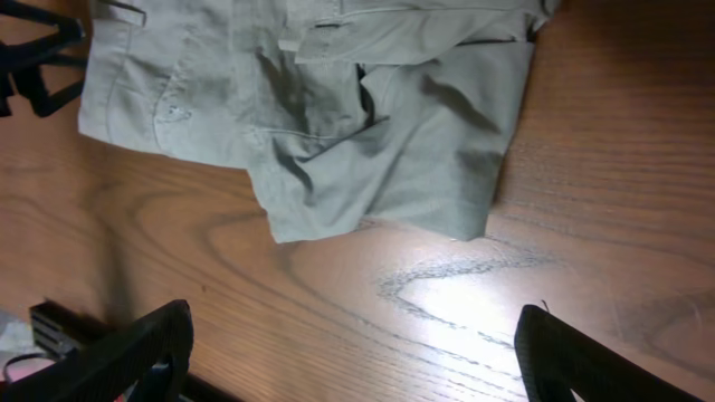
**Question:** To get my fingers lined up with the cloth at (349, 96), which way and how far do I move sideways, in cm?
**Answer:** Probably 0.4 cm left.

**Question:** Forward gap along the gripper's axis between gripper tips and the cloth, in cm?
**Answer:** Around 14.3 cm to go.

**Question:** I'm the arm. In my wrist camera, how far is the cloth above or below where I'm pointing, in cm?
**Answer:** 3.8 cm up in the tool frame.

